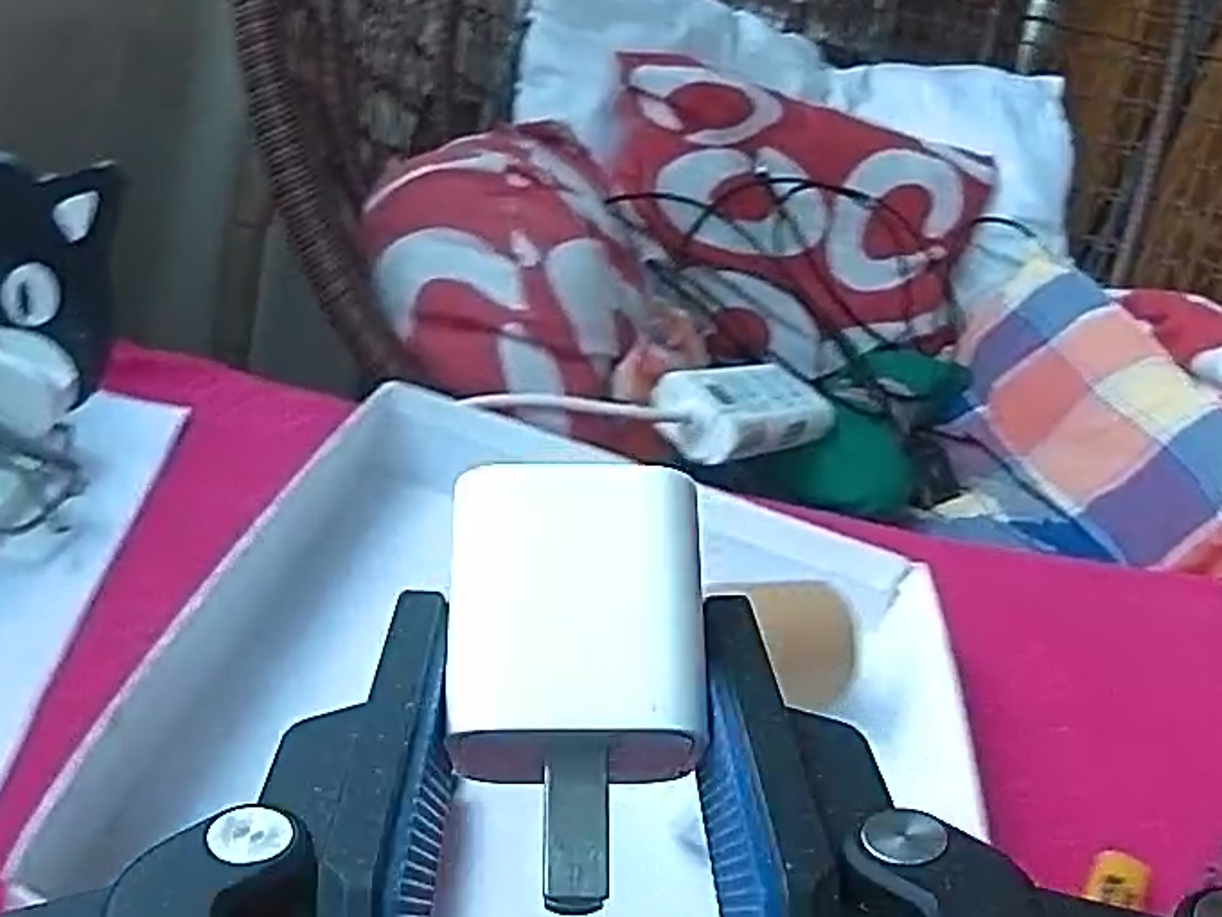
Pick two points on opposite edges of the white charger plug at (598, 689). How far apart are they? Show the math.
Actual size ≈ 2.4 cm
Edges: (442, 689), (703, 689)
Size in the image = 703 - 442 = 261 px
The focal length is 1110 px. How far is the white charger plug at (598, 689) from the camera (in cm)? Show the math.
Depth = focal length × actual size / size in the image = 1110 × 2.4 / 261 = 10.2 cm
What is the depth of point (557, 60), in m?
0.950
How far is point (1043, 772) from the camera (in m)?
0.414
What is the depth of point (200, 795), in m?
0.294
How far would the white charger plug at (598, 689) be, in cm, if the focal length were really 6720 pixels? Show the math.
Depth = focal length × actual size / size in the image = 6720 × 2.4 / 261 = 61.8 cm
